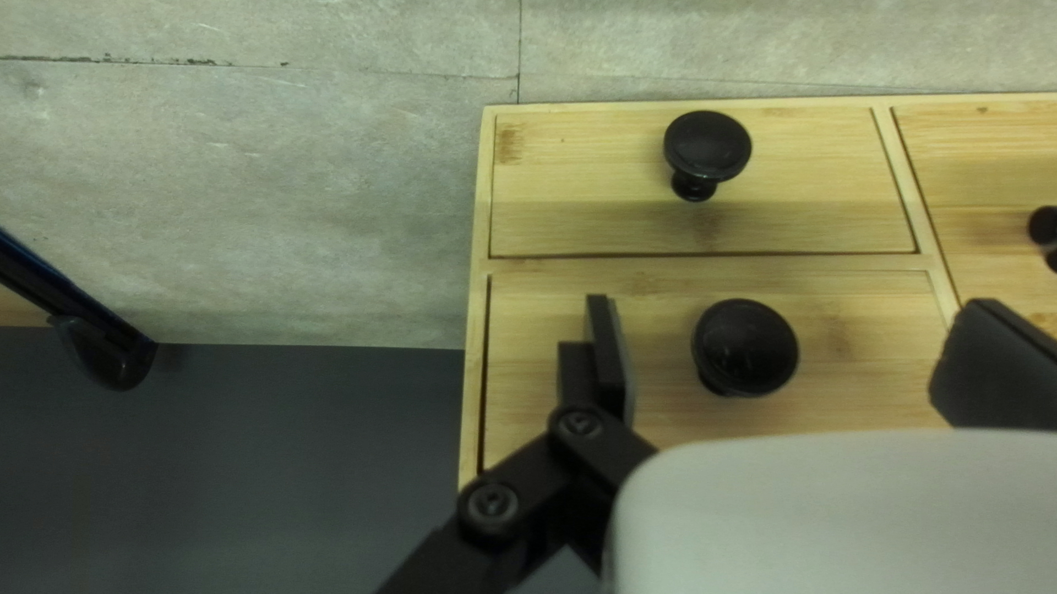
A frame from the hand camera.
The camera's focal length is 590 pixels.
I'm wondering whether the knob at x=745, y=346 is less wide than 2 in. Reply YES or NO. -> YES.
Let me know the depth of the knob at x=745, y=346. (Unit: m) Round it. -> Looks like 0.18 m.
